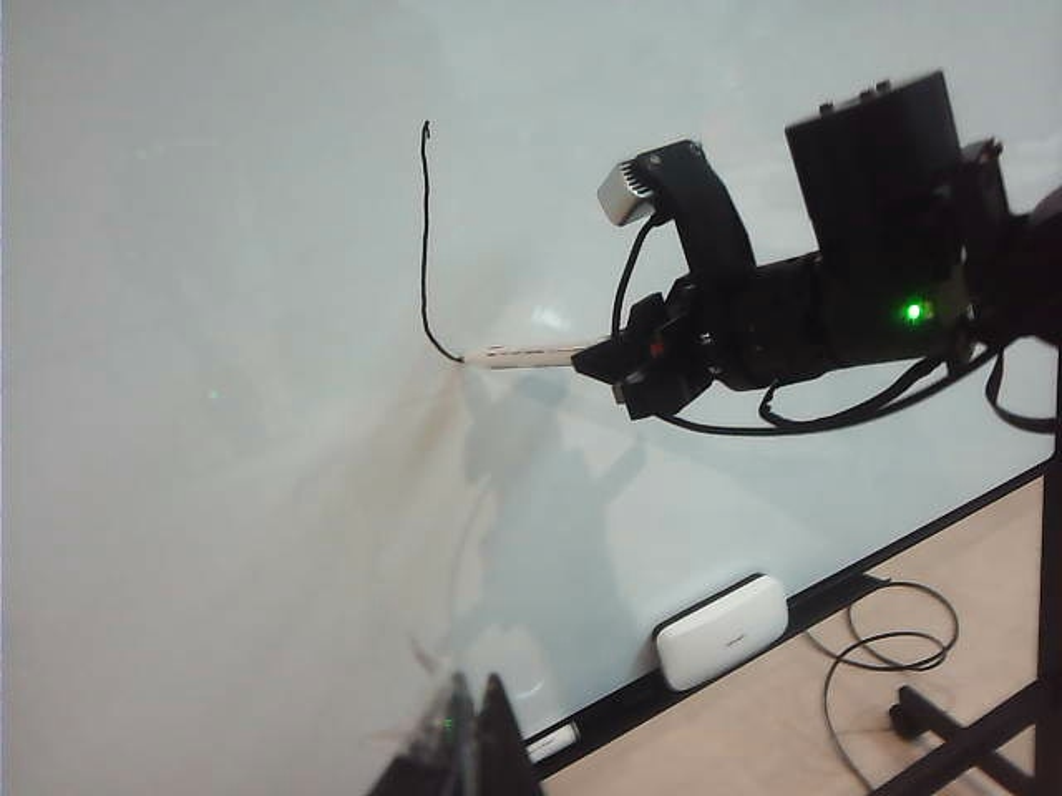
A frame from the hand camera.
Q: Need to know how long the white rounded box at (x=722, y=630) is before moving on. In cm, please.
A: 13.3 centimeters
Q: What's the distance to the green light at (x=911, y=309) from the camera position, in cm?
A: 29.5 centimeters
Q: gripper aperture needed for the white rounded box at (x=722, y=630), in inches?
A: 2.6 inches
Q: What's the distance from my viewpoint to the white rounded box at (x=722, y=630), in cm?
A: 65.9 centimeters
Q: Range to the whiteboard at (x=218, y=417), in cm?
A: 46.9 centimeters
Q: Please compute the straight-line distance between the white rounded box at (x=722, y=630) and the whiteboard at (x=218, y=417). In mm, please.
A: 448 millimeters
